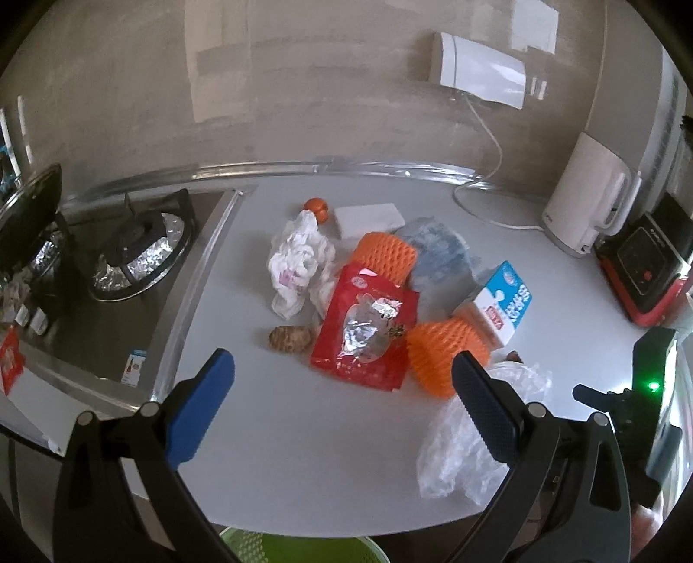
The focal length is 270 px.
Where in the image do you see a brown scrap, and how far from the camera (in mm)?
(290, 338), 248 mm

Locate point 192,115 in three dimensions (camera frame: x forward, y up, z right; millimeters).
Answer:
(402, 340, -303)

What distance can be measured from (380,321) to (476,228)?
0.940 feet

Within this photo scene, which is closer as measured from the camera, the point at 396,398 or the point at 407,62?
the point at 396,398

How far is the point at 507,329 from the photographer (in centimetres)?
24.1

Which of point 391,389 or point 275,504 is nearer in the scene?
point 275,504

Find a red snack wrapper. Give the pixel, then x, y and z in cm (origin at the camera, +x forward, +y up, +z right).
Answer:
[368,334], at (26.3, -5.2, 2.7)

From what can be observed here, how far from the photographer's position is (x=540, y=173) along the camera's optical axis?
0.50m

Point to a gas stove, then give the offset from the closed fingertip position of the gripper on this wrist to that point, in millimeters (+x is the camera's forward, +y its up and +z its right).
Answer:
[130,260], offset (162, 66, -301)

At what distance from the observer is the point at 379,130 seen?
46.1 centimetres

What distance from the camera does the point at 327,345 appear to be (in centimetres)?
24.6

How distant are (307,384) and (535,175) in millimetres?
691

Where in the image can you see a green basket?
(303, 548)

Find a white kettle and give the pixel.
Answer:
[589, 204]

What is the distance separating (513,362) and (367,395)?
0.508 feet

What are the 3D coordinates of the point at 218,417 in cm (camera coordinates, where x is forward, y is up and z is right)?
(20.9, -12.8, -11.6)

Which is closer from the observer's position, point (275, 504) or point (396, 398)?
point (275, 504)

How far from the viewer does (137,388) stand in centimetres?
20.4

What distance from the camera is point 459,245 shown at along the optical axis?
359mm

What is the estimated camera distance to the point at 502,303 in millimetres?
253

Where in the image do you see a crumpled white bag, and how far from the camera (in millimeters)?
(299, 264), 290 millimeters

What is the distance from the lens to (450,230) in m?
0.38

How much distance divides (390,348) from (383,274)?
84mm
